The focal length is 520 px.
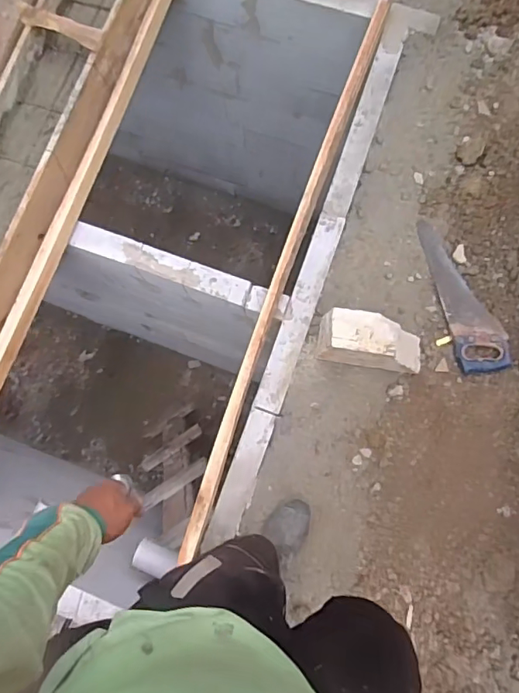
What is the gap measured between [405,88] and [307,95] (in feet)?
1.600

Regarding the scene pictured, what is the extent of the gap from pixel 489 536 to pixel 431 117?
44.95 inches

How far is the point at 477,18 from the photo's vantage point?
1566mm

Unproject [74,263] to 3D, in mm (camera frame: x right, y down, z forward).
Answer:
(-738, -329, 2061)

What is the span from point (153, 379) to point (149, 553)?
1.358 meters

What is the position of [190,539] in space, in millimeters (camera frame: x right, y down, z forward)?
(-164, 464, 1238)

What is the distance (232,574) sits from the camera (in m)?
0.633

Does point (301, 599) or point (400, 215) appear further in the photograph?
point (400, 215)

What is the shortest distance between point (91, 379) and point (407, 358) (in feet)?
6.420

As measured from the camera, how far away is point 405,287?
55.41 inches

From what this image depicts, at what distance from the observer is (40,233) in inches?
54.41

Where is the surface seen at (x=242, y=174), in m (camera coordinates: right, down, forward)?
(-0.086, -0.882, 2.654)

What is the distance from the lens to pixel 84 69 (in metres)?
1.395

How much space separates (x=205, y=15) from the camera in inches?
66.88

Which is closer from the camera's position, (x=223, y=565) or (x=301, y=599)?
(x=223, y=565)

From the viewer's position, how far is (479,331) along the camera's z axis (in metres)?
1.342

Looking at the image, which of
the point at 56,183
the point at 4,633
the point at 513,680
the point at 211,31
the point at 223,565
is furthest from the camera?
the point at 211,31

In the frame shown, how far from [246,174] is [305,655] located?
2390mm

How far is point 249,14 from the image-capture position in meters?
1.657

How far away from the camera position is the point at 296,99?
76.49 inches

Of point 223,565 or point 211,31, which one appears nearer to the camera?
point 223,565

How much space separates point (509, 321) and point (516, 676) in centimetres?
83.6

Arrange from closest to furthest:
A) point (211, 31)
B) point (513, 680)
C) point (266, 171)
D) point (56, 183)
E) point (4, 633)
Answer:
point (4, 633) < point (513, 680) < point (56, 183) < point (211, 31) < point (266, 171)
